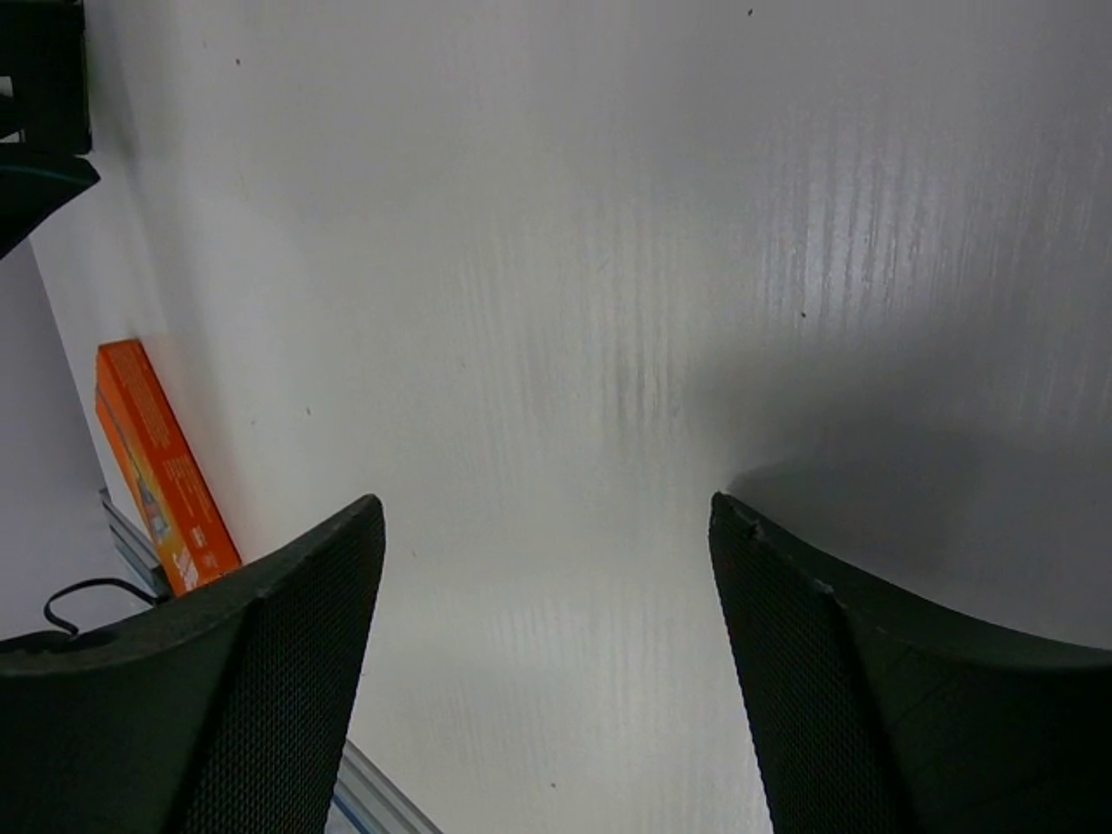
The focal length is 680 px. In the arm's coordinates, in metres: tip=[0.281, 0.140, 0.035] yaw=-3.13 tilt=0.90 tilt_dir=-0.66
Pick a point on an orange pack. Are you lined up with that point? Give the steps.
Orange pack: at (195, 548)
Going straight down, the gripper lands at: (629, 472)
Gap right in the picture ~ -0.330 m
Gap up in the picture ~ -0.154 m
Picture right, in the arm's axes = (cos(yaw), sin(yaw)) = (cos(-3.13), sin(-3.13)) = (-1.000, -0.012)
Picture up, in the arm's axes = (-sin(yaw), cos(yaw)) = (0.012, -1.000)
Move = gap right * picture right + gap up * picture up = -0.330 * (-1.000, -0.012) + (-0.154) * (0.012, -1.000) = (0.328, 0.158) m
Target = tip + move = (0.281, 0.140) + (0.328, 0.158) = (0.609, 0.298) m
Length of the move = sqrt(0.328**2 + 0.158**2) = 0.364 m
Lined up (within 0.02 m)? 0.364 >= 0.02, so no
